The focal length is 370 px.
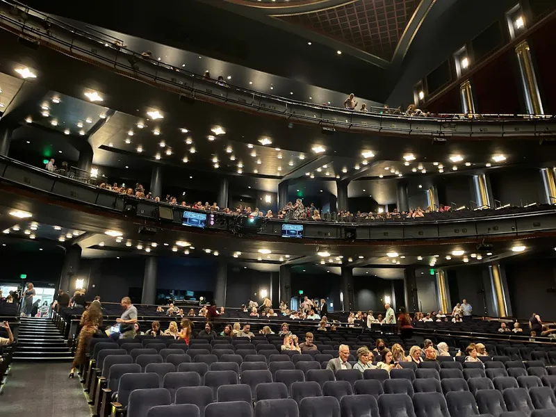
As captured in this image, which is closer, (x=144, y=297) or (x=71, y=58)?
(x=71, y=58)

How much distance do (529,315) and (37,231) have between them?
85.3 ft

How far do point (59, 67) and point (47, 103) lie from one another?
5.84 m

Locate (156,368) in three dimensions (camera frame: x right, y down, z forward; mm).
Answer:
(-1728, 2283, 5316)

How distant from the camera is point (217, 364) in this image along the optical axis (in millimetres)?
5715

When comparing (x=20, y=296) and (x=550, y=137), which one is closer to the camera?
(x=550, y=137)

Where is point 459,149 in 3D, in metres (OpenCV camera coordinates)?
(8.71, -2.81, 17.88)

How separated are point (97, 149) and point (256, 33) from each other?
451 inches

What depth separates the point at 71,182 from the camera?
45.7 ft

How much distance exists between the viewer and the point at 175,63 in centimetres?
2142

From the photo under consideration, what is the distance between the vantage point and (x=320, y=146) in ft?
55.9

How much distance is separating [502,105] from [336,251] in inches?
592

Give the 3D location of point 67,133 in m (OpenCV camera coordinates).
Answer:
(-10.87, -3.86, 19.28)

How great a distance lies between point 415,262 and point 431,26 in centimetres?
1465

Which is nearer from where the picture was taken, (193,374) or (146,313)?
(193,374)

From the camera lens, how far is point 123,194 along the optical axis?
15148 millimetres

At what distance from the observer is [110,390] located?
4734 millimetres

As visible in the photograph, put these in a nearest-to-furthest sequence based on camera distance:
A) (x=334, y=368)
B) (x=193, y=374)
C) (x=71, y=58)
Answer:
(x=193, y=374)
(x=334, y=368)
(x=71, y=58)

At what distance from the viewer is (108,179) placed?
24.4m

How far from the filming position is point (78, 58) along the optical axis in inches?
441

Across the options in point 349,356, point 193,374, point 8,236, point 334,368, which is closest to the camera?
point 193,374

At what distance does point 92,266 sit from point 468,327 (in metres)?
22.0

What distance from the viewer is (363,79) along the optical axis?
26.0m
